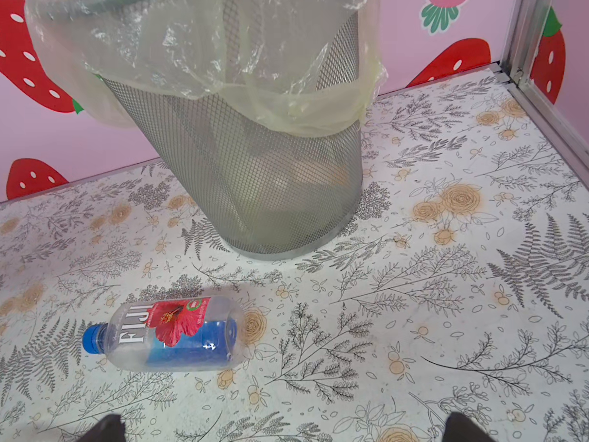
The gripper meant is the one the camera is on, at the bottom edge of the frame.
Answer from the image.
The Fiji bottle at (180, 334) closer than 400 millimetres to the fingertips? Yes
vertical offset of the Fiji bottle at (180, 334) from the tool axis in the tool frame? 117 millimetres down
